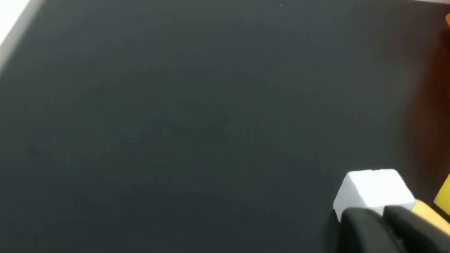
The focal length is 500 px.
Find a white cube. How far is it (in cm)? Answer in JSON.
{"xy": [372, 190], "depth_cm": 29.0}
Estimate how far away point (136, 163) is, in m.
0.322
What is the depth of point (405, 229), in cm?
9.8
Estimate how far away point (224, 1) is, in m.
0.503
